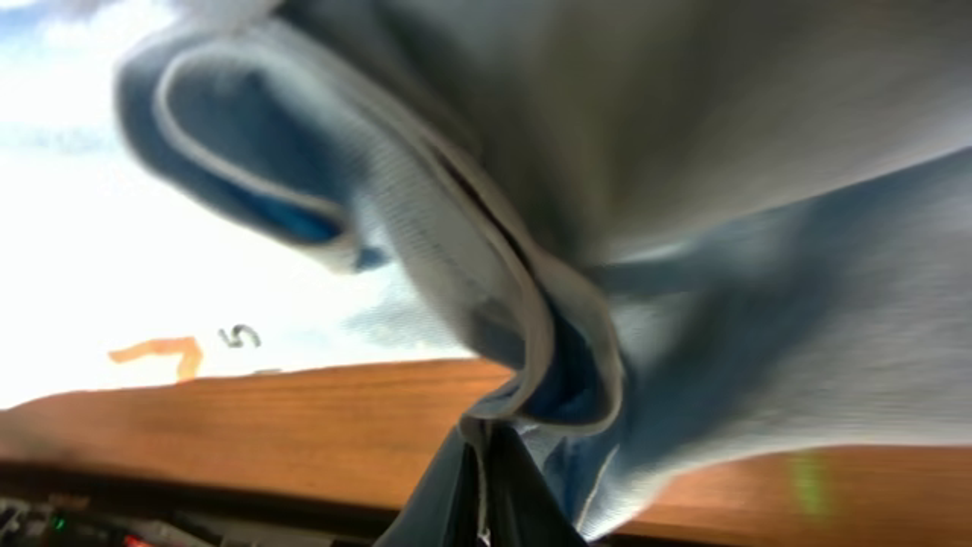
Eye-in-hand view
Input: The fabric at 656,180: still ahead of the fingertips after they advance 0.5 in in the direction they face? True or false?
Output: true
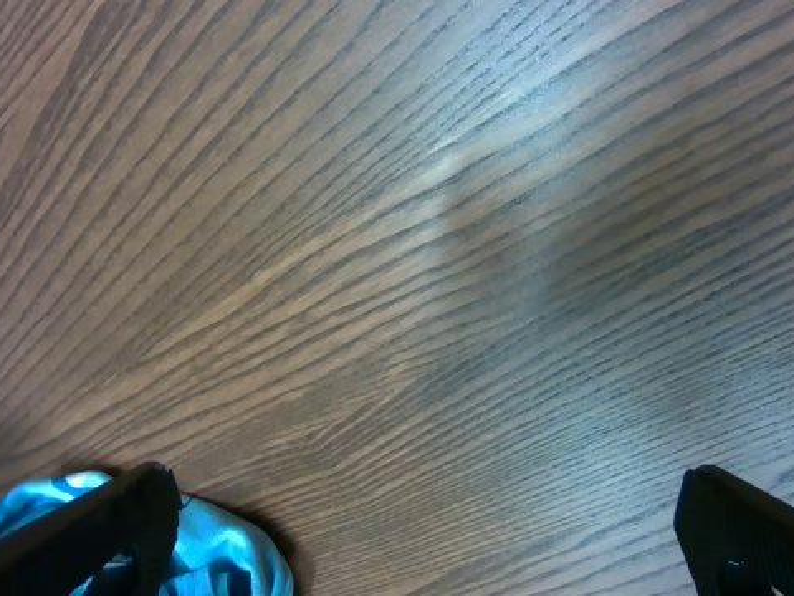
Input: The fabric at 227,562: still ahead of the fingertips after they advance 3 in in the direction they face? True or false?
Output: true
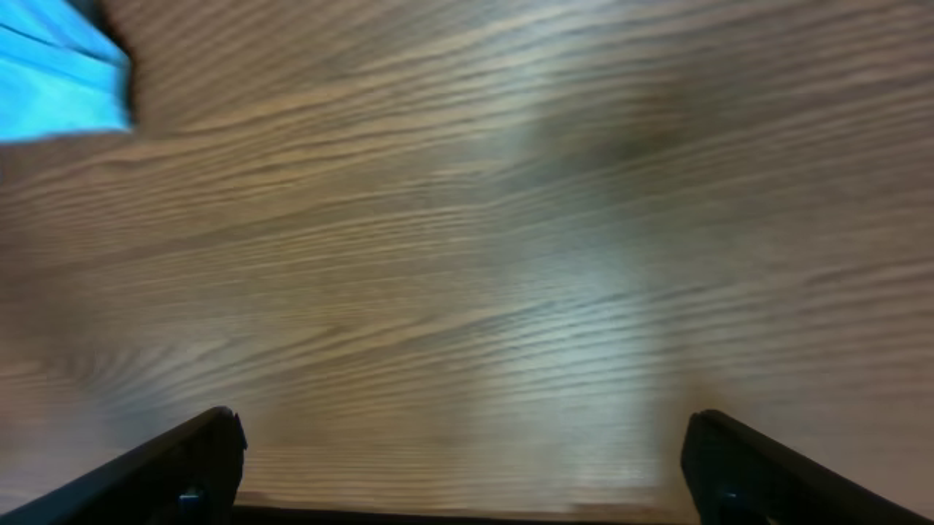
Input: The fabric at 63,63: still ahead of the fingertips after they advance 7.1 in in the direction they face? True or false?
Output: true
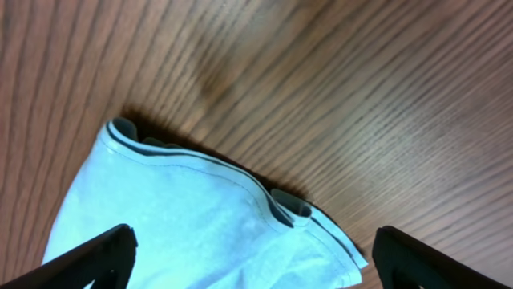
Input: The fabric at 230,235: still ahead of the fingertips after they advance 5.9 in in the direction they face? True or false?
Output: false
